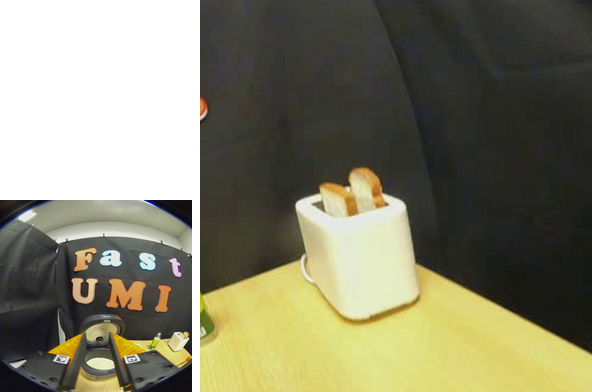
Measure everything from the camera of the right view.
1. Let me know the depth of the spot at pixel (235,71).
Roughly 71.9 centimeters from the viewpoint.
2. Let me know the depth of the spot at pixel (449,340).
Roughly 42.8 centimeters from the viewpoint.
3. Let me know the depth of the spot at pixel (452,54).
Roughly 79.7 centimeters from the viewpoint.
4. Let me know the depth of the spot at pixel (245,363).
Roughly 42.8 centimeters from the viewpoint.
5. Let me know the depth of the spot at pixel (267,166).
Roughly 77.4 centimeters from the viewpoint.
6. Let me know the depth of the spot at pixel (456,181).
Roughly 90.2 centimeters from the viewpoint.
